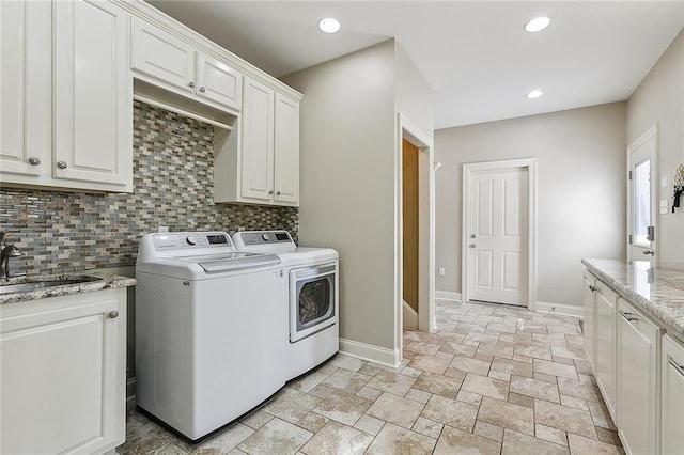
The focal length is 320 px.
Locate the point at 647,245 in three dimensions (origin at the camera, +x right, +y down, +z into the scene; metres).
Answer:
(3.05, 0.18, 3.20)

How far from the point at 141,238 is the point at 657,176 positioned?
165 inches

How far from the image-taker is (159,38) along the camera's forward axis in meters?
1.95

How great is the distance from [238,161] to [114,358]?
1513mm

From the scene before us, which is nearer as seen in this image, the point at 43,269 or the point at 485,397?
the point at 43,269

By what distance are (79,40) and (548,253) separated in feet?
16.3

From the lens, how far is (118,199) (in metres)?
2.05

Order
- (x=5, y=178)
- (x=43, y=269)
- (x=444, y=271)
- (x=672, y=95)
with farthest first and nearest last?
(x=444, y=271), (x=672, y=95), (x=43, y=269), (x=5, y=178)

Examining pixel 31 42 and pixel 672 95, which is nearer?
pixel 31 42

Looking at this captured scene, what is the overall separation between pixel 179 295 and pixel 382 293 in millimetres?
1561

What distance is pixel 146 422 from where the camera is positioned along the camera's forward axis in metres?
1.88

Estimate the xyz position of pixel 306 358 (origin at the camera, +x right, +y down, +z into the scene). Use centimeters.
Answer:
(-27, 99, 241)

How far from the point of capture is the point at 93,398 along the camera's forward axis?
1.45 m

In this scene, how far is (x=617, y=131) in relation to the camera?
3.84 metres

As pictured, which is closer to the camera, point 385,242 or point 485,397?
point 485,397

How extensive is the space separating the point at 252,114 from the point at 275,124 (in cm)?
26

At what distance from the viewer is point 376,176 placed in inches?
106

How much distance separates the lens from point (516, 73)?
317cm

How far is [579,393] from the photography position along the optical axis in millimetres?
2193

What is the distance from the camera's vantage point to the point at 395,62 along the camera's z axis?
103 inches

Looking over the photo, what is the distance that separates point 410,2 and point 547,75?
188 centimetres

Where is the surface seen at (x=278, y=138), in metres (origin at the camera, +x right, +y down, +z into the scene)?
(-0.56, -0.78, 2.81)

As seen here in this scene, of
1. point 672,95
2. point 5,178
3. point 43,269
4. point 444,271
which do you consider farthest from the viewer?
point 444,271
